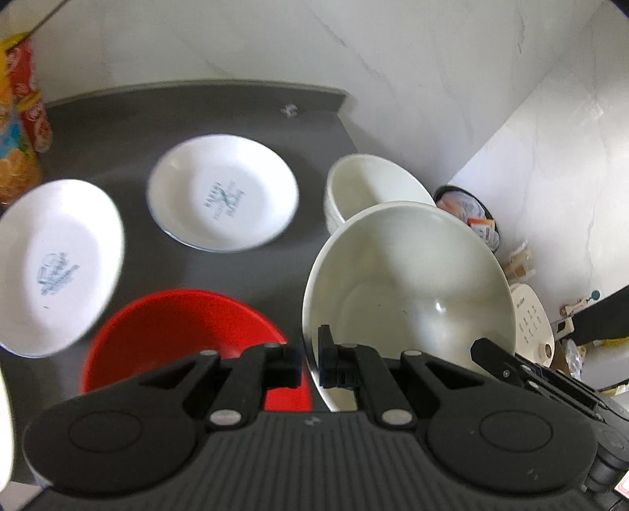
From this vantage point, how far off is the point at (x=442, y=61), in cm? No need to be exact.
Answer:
46 centimeters.
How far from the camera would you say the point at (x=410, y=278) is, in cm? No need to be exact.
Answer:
21 centimeters.
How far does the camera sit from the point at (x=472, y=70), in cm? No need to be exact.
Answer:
49 centimeters.
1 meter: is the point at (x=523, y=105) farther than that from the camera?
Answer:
No.
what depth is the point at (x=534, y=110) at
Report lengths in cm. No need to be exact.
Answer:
57 centimeters.
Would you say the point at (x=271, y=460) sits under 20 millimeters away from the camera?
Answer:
No.
